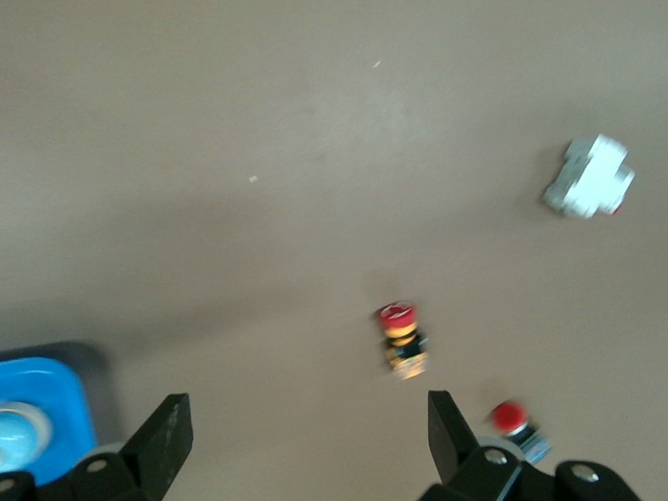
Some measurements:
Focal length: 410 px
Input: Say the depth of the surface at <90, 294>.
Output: 38.6 centimeters from the camera.
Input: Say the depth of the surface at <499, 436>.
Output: 51.4 centimeters from the camera.
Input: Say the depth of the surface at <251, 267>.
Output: 41.2 centimeters from the camera.
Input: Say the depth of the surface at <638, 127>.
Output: 47.0 centimeters from the camera.
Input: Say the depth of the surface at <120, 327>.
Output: 39.7 centimeters from the camera.
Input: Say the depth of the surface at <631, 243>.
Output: 49.9 centimeters from the camera.
